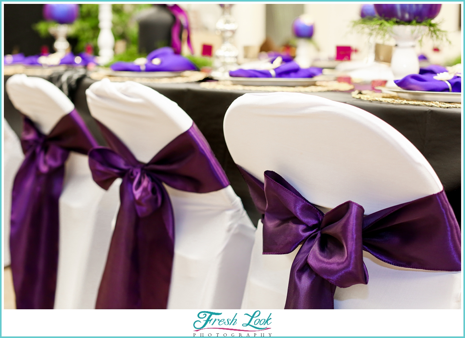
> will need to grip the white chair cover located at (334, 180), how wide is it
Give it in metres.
approximately 0.431 metres
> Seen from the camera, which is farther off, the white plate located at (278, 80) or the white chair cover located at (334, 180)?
the white plate
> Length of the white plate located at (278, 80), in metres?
approximately 0.276 metres
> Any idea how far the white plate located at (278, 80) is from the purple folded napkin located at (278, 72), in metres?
approximately 0.047 metres
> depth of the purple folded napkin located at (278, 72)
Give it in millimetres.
approximately 1529 millimetres
